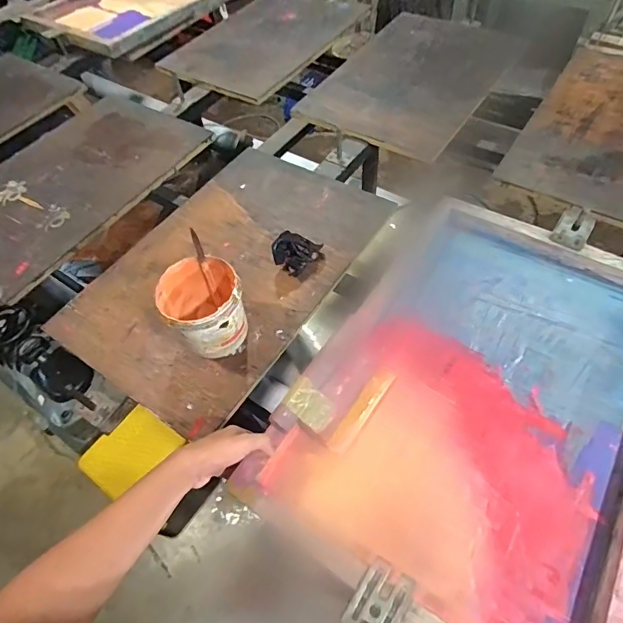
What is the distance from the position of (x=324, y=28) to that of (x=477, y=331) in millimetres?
1174

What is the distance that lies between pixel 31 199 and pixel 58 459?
40.34 inches

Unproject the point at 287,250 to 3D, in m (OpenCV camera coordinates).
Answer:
(-0.044, -0.114, 0.819)

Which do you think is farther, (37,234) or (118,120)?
(118,120)

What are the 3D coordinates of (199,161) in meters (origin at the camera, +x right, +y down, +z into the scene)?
(-0.633, -0.848, 2.490)

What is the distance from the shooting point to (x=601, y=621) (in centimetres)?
47.0

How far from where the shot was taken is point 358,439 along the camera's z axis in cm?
62.2

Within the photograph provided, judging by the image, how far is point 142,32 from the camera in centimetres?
138.4

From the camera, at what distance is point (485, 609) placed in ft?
1.670

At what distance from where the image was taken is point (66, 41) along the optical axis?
141.6 cm

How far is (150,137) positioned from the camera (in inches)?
44.56

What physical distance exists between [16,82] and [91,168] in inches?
23.50

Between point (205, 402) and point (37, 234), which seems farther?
point (37, 234)

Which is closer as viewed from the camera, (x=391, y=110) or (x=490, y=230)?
(x=490, y=230)

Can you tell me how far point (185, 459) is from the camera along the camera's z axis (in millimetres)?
504

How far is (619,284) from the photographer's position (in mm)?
747

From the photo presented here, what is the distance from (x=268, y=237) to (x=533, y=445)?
599 mm

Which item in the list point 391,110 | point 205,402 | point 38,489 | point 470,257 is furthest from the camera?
point 38,489

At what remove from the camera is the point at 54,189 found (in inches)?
40.69

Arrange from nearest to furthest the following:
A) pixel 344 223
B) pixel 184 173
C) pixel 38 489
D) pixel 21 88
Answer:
pixel 344 223 → pixel 21 88 → pixel 38 489 → pixel 184 173

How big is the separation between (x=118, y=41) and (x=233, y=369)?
1.155 m

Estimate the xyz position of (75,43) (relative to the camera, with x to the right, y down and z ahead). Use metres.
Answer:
(-0.759, -0.859, 1.413)

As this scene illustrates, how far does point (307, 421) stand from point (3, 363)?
4.918 feet
